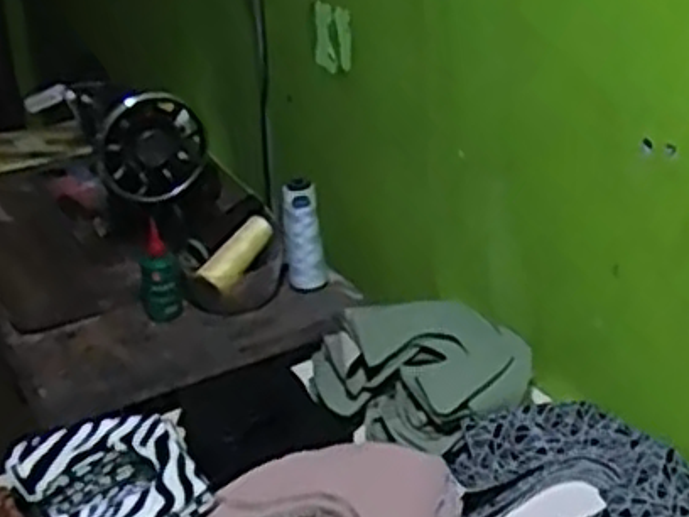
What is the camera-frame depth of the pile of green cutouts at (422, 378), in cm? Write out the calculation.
Edge pixels: (312, 376), (533, 376)
Actual size across the view ~ 20.8 cm
Apparent size = 533 - 312 = 221 px
Focal length ~ 980 px
Distance from the camera = focal length * actual size / apparent size = 980 * 20.8 / 221 = 92.2 cm
